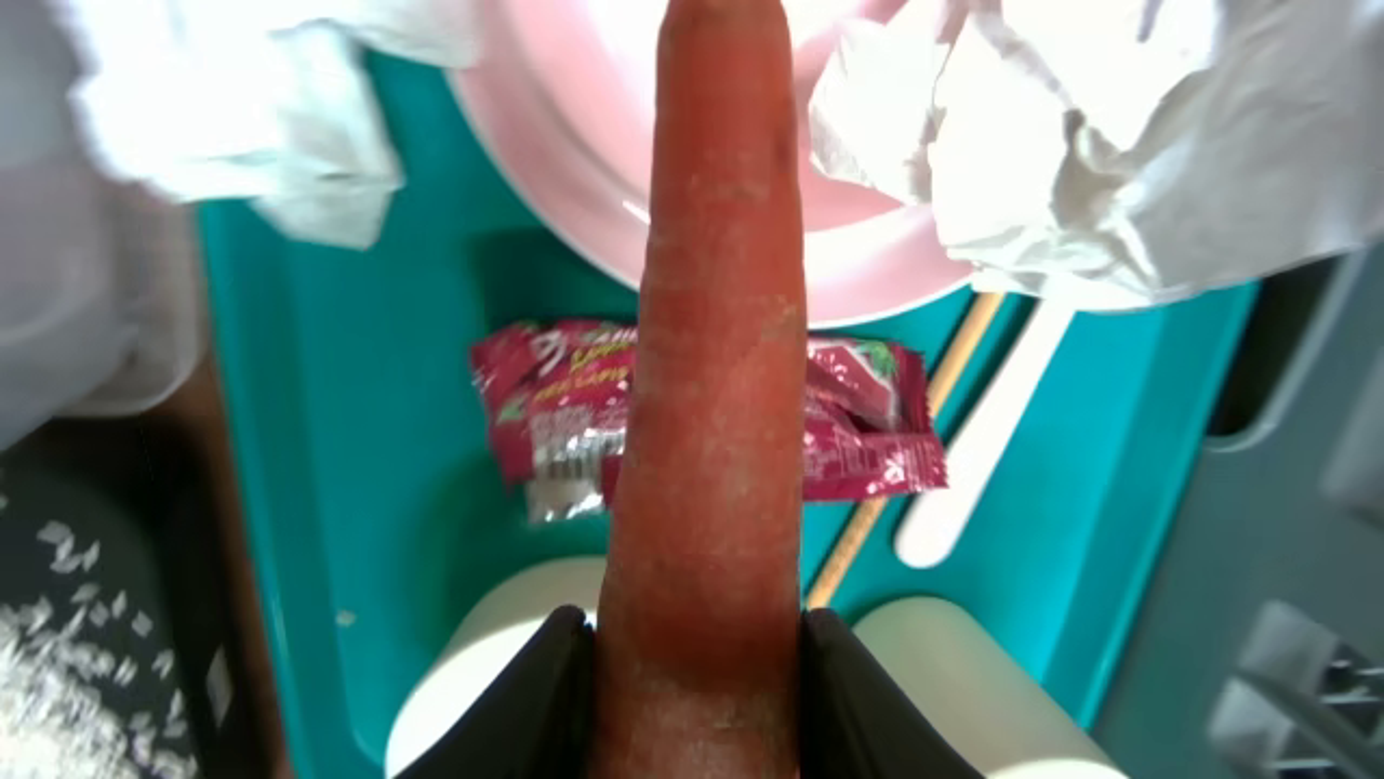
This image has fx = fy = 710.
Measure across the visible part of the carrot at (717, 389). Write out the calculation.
Actual span: about 2.2 cm
Endpoints: (634, 388), (802, 392)
Span in the image = sqrt((802 - 634)^2 + (392 - 388)^2) = 168 px
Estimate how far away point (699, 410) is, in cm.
8.6
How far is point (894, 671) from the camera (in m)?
0.23
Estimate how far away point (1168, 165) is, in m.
0.13
